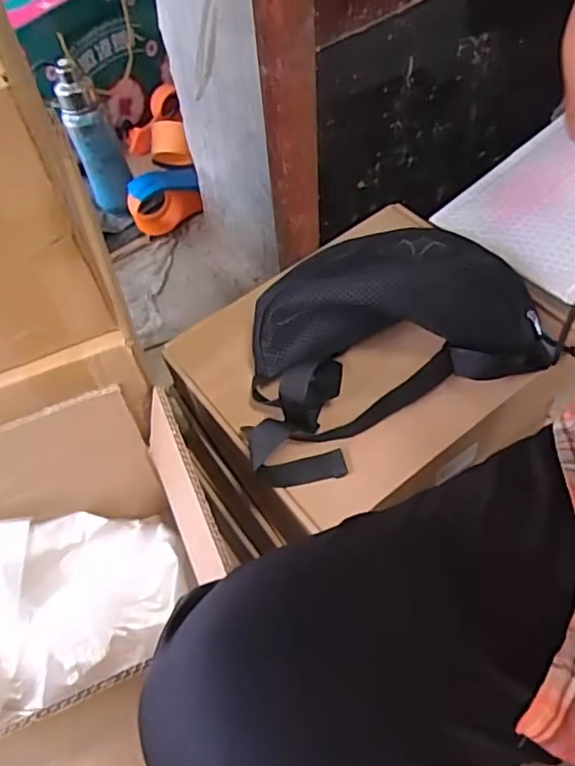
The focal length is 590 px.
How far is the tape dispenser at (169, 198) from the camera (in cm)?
97.5
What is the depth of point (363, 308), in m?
0.49
